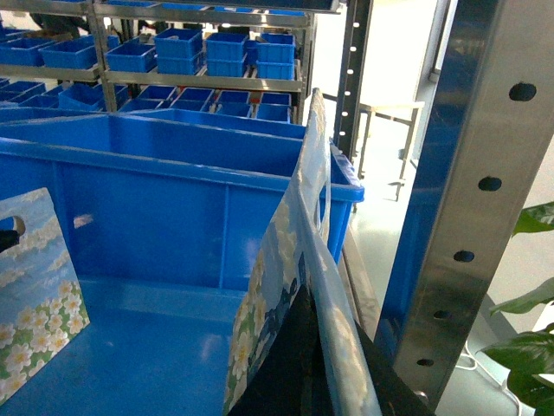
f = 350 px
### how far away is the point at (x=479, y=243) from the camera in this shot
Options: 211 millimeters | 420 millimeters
211 millimeters

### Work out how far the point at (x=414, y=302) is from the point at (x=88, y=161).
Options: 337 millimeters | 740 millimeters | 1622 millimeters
337 millimeters

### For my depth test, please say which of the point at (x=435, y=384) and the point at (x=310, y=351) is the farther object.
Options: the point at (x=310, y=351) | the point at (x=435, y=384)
the point at (x=435, y=384)

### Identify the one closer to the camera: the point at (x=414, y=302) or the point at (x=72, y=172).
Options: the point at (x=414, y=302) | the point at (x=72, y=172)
the point at (x=414, y=302)

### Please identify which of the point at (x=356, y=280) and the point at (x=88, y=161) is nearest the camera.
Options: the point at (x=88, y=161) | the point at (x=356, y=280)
the point at (x=88, y=161)

